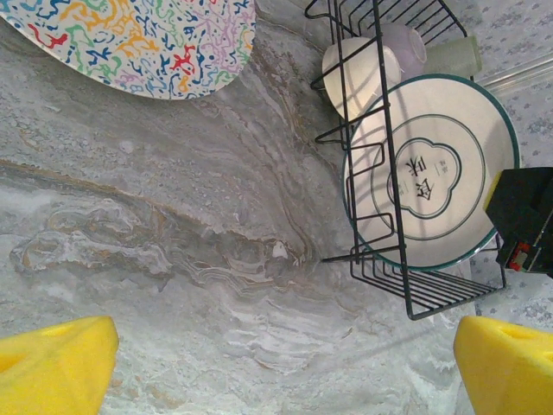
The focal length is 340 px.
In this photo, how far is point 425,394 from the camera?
524 millimetres

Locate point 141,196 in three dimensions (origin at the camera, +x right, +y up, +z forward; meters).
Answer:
(-0.110, 0.009, 0.267)

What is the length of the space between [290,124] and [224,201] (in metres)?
0.142

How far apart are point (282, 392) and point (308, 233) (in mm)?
168

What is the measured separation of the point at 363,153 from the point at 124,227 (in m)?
0.252

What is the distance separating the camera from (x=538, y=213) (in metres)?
0.212

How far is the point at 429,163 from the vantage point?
367 millimetres

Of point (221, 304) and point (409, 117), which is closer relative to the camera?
point (221, 304)

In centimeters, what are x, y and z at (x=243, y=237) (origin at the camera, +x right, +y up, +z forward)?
(-3.6, -2.8, 33.0)

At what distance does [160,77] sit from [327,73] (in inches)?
8.51

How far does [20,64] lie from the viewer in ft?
0.737

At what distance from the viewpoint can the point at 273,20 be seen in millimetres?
415

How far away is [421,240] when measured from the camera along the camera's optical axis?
0.367m

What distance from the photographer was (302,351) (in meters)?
0.360

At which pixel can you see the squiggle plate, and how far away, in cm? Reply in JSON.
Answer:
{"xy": [146, 35], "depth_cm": 27.6}

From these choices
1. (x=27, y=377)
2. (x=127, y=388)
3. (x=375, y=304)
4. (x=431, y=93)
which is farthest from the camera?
(x=375, y=304)

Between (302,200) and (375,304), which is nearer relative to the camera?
(302,200)

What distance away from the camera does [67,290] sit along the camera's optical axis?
22.3 centimetres
